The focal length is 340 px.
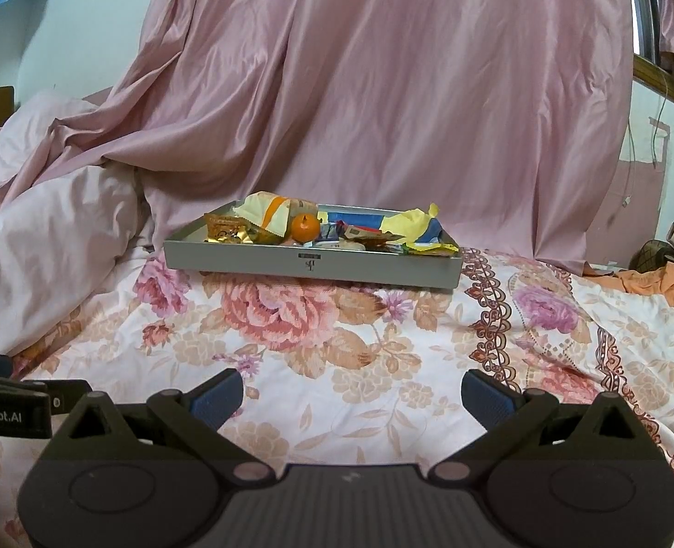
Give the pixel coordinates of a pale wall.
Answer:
(82, 33)

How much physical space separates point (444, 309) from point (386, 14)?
599mm

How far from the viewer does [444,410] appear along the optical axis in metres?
0.287

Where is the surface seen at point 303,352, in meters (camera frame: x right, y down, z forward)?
(-0.035, 0.082, 0.351)

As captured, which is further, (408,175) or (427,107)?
(408,175)

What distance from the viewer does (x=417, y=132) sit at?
0.572 m

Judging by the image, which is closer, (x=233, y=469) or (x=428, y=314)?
(x=233, y=469)

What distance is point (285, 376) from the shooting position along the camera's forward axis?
0.324m

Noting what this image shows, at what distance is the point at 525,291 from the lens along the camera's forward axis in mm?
372

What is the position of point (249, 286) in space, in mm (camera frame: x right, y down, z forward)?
(-104, 15, 397)

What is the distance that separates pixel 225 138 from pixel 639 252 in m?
1.045

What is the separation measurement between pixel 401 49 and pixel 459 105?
0.158 metres

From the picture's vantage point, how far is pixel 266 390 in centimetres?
30.8

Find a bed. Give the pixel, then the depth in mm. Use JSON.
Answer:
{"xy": [349, 361], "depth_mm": 346}

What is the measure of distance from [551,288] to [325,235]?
0.315 m

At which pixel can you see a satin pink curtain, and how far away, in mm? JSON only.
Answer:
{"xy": [395, 107], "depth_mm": 576}

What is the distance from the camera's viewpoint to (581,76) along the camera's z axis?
485 mm

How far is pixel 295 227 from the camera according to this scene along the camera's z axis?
1.287 feet

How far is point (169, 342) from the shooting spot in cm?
35.5

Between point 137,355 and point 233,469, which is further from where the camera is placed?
point 137,355
